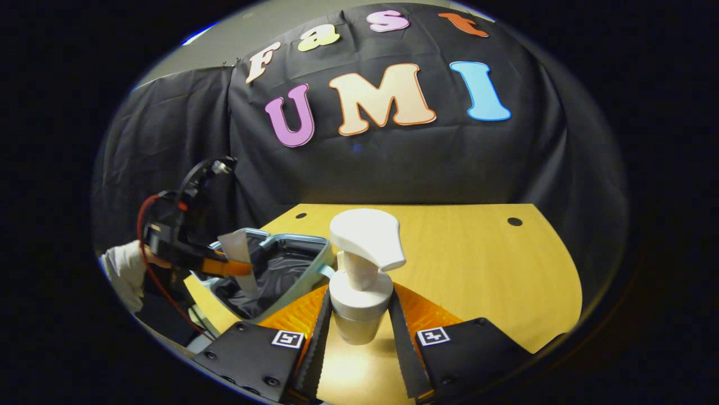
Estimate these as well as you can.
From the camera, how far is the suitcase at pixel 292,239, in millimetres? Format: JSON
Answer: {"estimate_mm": 517}
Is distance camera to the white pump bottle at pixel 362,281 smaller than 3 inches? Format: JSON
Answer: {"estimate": false}
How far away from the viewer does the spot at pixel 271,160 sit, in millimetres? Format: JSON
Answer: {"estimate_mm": 849}
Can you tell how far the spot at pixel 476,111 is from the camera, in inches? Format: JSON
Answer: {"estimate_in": 17.9}
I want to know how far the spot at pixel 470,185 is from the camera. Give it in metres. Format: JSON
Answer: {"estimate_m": 0.590}
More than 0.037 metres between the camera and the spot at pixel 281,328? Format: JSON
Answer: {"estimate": true}
